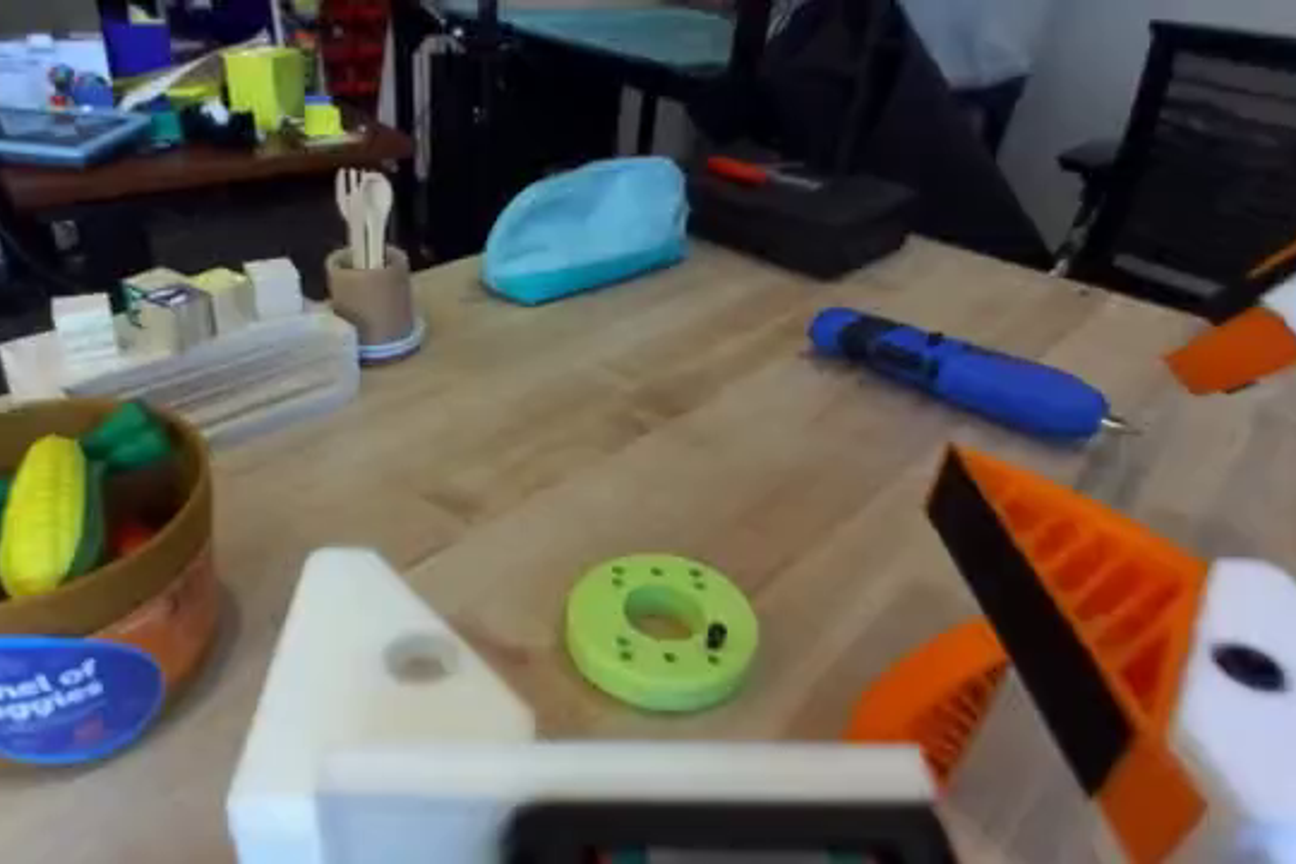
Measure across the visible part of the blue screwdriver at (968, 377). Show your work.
Real size ≈ 4.3 cm
Endpoints: (959, 407), (979, 348)
Size in pixels = sqrt((979 - 959)^2 + (407 - 348)^2) = 62 px
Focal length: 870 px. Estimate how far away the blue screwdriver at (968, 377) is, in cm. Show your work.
Depth = focal length * real size / size in pixels = 870 * 4.3 / 62 = 60.3 cm
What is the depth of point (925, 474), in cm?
55.4
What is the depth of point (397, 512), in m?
0.493
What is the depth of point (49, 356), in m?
0.519
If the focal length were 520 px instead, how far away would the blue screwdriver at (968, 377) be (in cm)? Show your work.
Depth = focal length * real size / size in pixels = 520 * 4.3 / 62 = 36.1 cm
